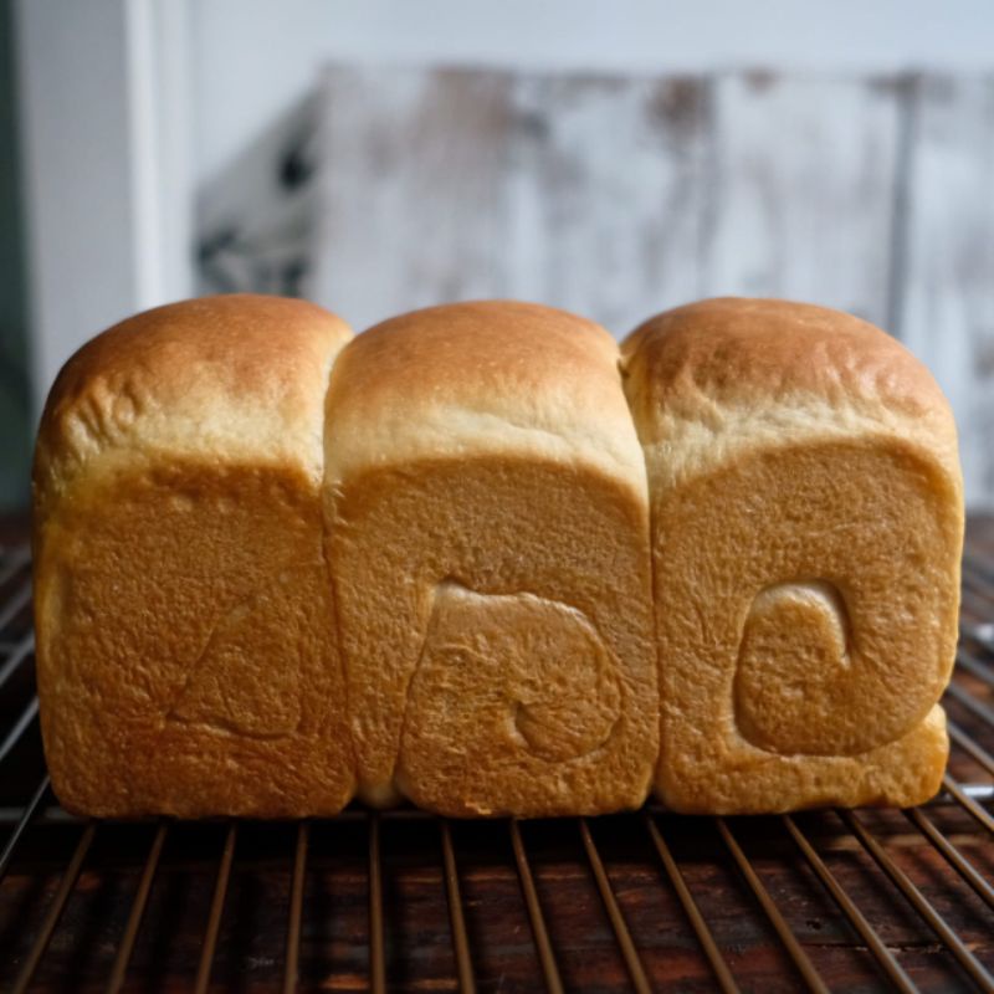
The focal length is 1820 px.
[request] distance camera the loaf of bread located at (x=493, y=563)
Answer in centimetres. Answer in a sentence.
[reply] The loaf of bread located at (x=493, y=563) sits 41.1 centimetres from the camera.
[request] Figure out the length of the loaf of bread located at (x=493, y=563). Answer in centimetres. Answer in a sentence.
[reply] End to end, the loaf of bread located at (x=493, y=563) spans about 20.9 centimetres.
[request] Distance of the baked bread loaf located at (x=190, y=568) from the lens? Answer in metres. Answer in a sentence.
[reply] The baked bread loaf located at (x=190, y=568) is at a depth of 0.410 metres.
